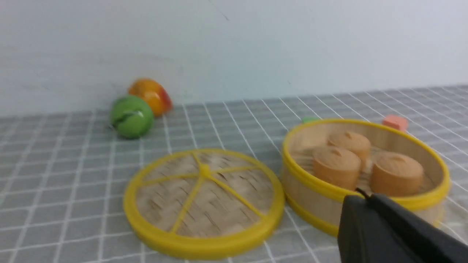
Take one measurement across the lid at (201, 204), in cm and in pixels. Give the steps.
Actual size: about 20.6 cm
Edges: (124, 204), (283, 204)
Size in pixels = 283 - 124 = 159 px
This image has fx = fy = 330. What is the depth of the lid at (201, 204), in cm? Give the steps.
Distance = focal length * actual size / size in pixels = 330 * 20.6 / 159 = 42.8 cm
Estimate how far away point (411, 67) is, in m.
0.885
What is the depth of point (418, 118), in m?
0.741
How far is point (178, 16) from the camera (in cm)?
68.0
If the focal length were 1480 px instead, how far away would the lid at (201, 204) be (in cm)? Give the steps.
Distance = focal length * actual size / size in pixels = 1480 * 20.6 / 159 = 191.7 cm
